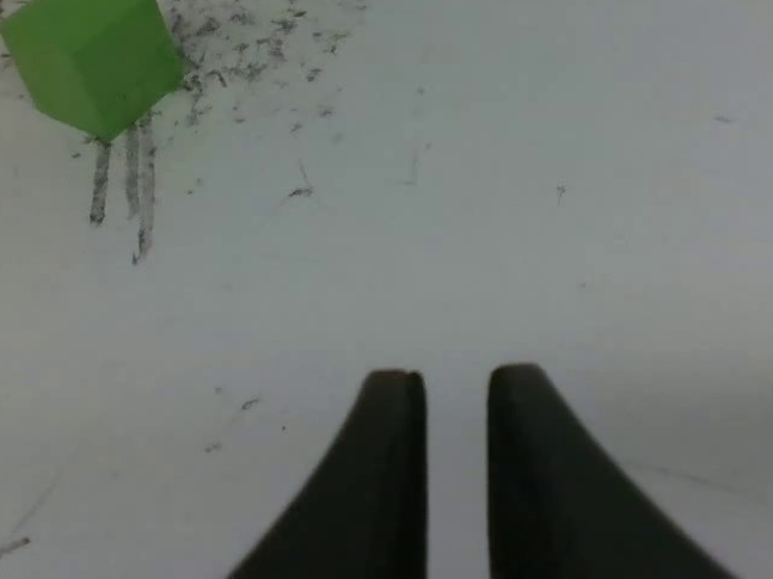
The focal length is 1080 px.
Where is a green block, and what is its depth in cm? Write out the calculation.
Location: (90, 39)
Opposite edges: (31, 95), (159, 10)
Apparent size = sqrt((159 - 31)^2 + (95 - 10)^2) = 154 px
Real size ≈ 4.8 cm
Depth = focal length * real size / apparent size = 1080 * 4.8 / 154 = 33.7 cm
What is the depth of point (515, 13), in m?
0.358
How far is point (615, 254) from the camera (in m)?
0.278
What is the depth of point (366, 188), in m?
0.307
